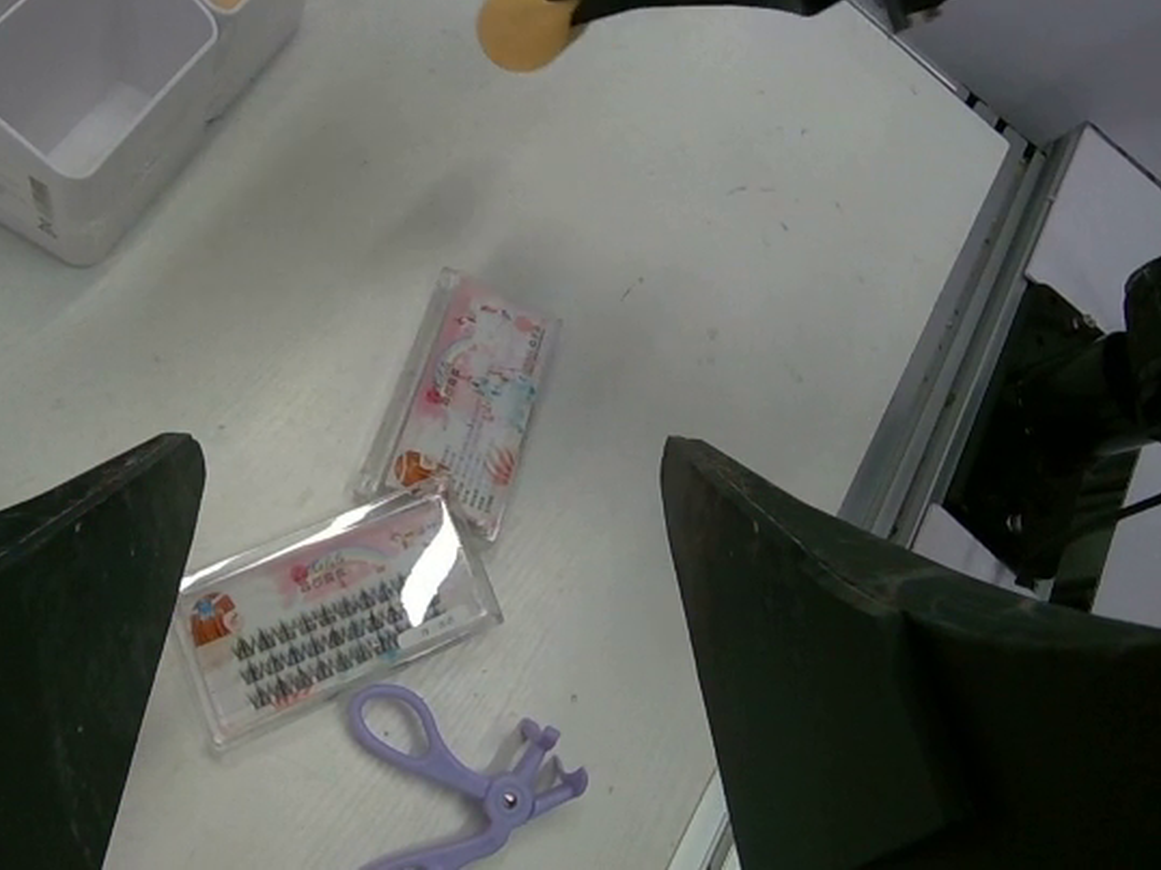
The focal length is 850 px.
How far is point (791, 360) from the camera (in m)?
0.463
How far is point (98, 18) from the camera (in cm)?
33.6
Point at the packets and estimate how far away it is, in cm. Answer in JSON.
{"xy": [341, 627], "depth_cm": 32.5}
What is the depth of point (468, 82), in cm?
46.3
